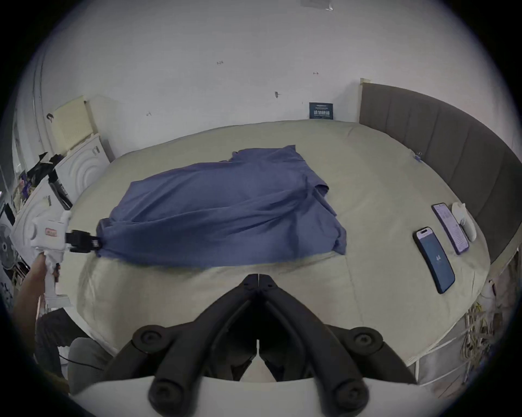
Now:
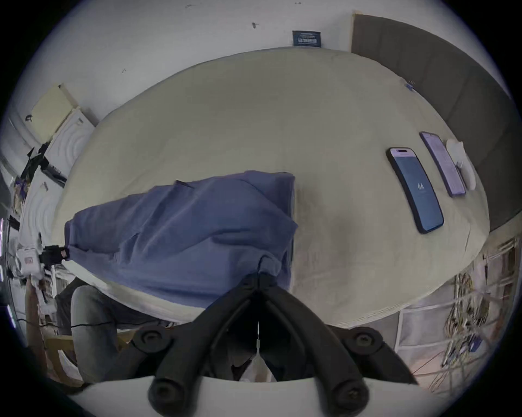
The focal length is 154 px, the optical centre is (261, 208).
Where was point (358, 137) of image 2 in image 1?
[394, 227]
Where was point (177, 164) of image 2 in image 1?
[236, 252]
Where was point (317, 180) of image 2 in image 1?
[373, 274]
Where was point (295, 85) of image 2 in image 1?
[333, 171]
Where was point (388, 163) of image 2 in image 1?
[416, 246]
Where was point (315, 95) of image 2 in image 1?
[353, 184]
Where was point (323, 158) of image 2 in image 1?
[374, 252]
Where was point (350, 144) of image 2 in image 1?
[389, 235]
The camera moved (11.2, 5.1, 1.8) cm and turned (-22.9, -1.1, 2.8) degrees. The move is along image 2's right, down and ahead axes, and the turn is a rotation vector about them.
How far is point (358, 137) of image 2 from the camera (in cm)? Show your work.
In image 1: (394, 227)
Lens distortion: too large to triangulate
Depth by eye ≈ 20.8 cm
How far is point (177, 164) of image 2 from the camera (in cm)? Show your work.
In image 1: (236, 252)
Lens distortion: too large to triangulate
Depth by eye ≈ 23.9 cm
